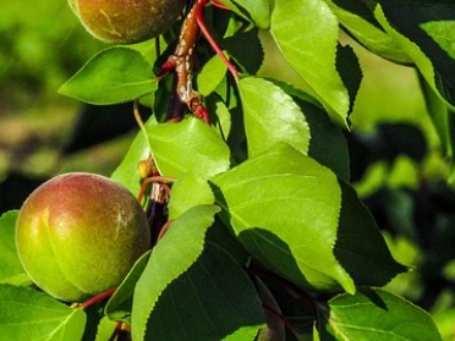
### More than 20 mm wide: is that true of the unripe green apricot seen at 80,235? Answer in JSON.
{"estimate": true}

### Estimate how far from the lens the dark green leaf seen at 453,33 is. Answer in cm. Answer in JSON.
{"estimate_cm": 62.5}

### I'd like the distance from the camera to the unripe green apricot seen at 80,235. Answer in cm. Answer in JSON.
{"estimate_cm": 57.9}

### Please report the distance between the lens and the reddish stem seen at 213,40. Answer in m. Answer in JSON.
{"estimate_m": 0.620}

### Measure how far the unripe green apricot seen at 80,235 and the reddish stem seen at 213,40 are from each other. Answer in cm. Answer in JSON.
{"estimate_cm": 8.5}

